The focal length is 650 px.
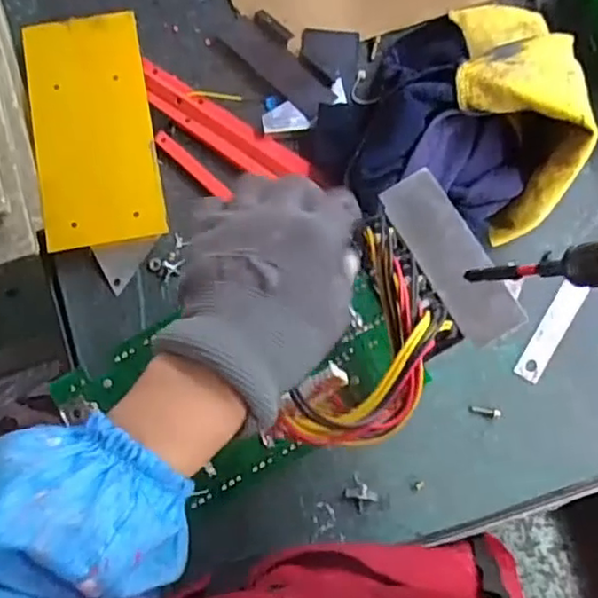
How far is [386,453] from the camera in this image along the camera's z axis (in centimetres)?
53.6

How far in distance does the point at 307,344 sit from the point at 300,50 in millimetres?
393

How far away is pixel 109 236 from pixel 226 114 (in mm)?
152

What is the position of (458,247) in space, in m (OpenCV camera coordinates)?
(0.106, -0.035, 0.441)

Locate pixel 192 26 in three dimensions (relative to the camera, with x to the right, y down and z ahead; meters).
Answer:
(-0.101, -0.258, 0.617)

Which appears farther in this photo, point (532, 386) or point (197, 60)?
point (197, 60)

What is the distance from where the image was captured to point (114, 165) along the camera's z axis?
563 millimetres

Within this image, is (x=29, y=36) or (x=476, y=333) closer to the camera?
(x=476, y=333)

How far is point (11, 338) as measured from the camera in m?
1.365

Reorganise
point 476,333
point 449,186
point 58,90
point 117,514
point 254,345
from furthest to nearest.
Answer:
point 58,90 → point 449,186 → point 476,333 → point 254,345 → point 117,514

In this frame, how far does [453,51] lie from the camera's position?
556mm

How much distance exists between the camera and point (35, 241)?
0.539 meters

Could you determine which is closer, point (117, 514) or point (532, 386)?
point (117, 514)

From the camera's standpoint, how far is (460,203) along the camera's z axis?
529 millimetres

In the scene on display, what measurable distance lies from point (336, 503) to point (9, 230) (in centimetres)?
34.7

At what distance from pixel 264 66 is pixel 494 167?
9.02 inches

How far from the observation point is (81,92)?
1.887ft

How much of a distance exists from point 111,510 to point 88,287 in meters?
0.341

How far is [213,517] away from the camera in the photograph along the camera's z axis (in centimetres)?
50.1

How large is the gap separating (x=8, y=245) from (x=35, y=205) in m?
0.045

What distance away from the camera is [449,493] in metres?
0.527

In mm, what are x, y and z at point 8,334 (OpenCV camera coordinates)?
(-614, 76, 1364)

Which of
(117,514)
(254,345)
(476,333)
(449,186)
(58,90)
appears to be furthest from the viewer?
(58,90)
